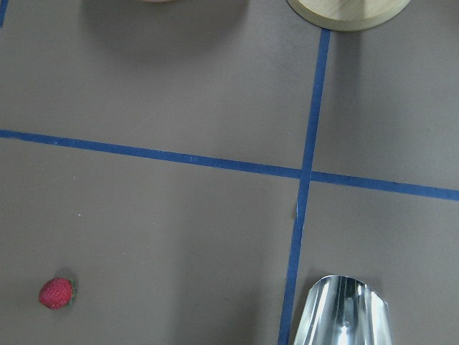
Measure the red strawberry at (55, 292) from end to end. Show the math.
Real size ≈ 3.2 cm
Edge pixels: (42, 287), (71, 299)
Size in the image = sqrt((71 - 42)^2 + (299 - 287)^2) = 31 px
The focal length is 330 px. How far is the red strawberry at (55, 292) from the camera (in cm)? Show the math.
Distance = focal length * real size / size in the image = 330 * 3.2 / 31 = 34.1 cm
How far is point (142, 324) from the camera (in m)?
0.349
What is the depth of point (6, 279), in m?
0.378
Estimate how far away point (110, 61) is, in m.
0.386
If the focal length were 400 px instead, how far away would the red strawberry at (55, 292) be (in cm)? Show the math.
Distance = focal length * real size / size in the image = 400 * 3.2 / 31 = 41.3 cm
